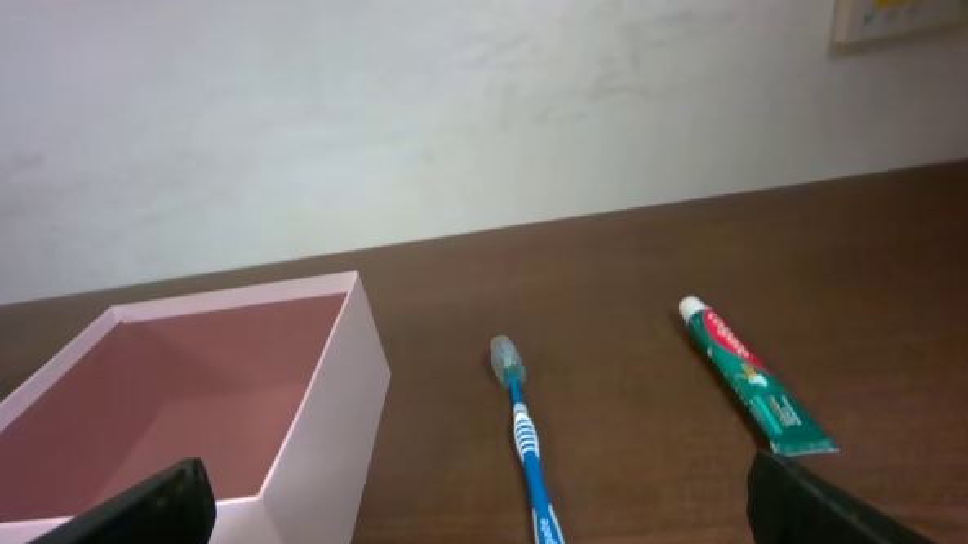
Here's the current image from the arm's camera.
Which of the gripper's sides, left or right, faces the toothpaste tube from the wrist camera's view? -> Right.
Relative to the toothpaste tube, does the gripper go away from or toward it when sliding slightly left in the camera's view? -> Away from.
